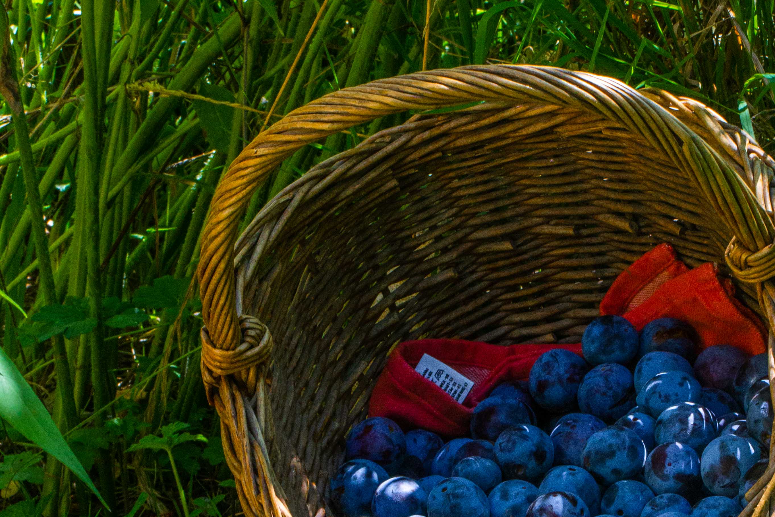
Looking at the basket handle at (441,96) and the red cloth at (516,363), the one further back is the red cloth.
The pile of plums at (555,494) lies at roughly 1.1 m from the camera.
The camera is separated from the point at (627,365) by 1.2 m.
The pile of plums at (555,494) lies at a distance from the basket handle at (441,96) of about 0.3 m.
